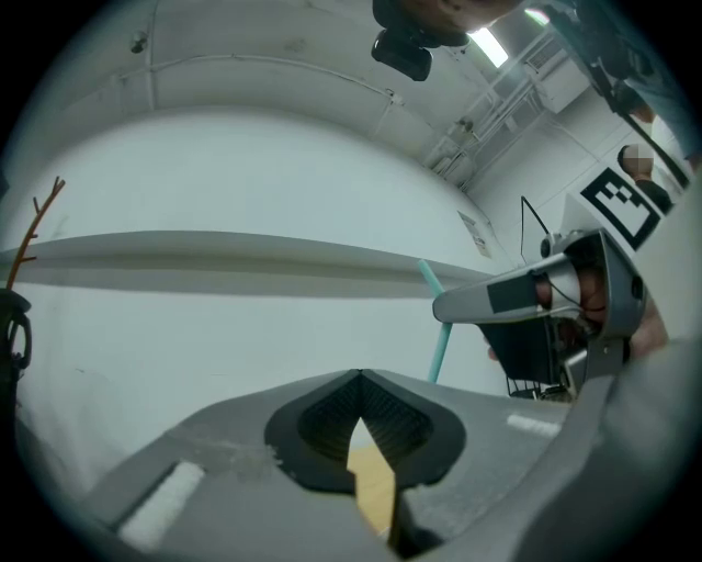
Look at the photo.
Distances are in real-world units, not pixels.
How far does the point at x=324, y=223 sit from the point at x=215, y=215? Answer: Straight-line distance, the point at x=215, y=215 to the point at x=324, y=223: 36.9 centimetres.
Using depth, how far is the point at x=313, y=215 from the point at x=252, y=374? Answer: The Euclidean distance from the point at x=313, y=215 to the point at x=252, y=374 measures 56.8 centimetres.
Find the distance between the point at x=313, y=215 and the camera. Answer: The distance from the camera to the point at x=313, y=215 comes out to 57.5 centimetres.
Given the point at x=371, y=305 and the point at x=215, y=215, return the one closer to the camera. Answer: Between the point at x=371, y=305 and the point at x=215, y=215, the lens is nearest to the point at x=215, y=215.
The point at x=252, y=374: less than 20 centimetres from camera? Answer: No
